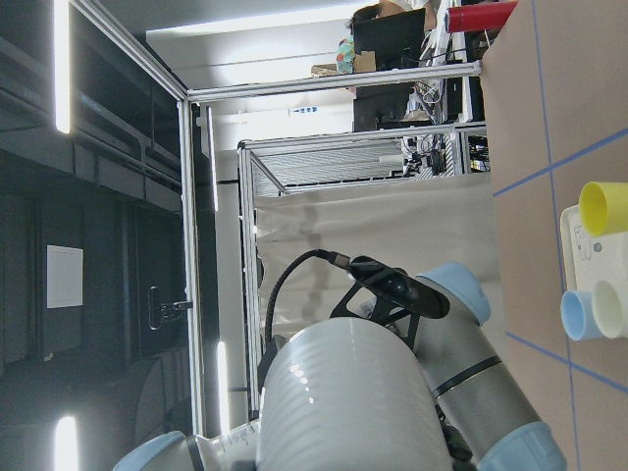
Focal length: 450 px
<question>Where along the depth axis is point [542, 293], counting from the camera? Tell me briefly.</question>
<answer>Roughly 102.7 centimetres.</answer>
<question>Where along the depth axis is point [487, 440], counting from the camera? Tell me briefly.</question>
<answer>Roughly 41.6 centimetres.</answer>
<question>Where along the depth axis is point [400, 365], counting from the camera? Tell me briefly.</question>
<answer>Roughly 29.4 centimetres.</answer>
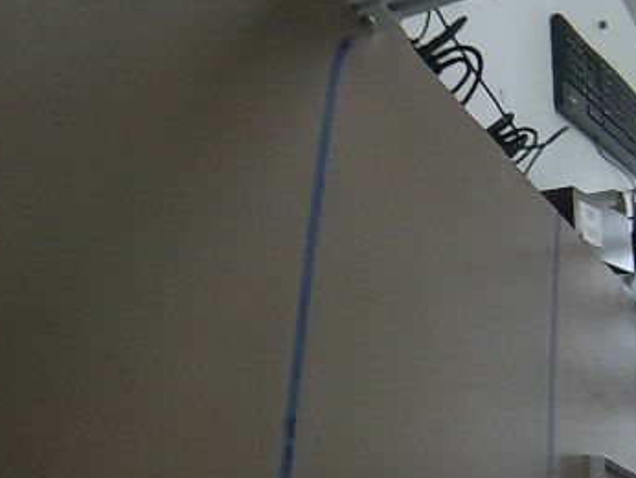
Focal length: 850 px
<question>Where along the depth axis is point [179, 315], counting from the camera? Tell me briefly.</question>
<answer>Roughly 42.9 centimetres.</answer>
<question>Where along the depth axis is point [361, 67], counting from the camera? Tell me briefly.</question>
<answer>Roughly 60.8 centimetres.</answer>
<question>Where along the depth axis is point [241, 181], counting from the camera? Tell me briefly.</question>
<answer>Roughly 48.3 centimetres.</answer>
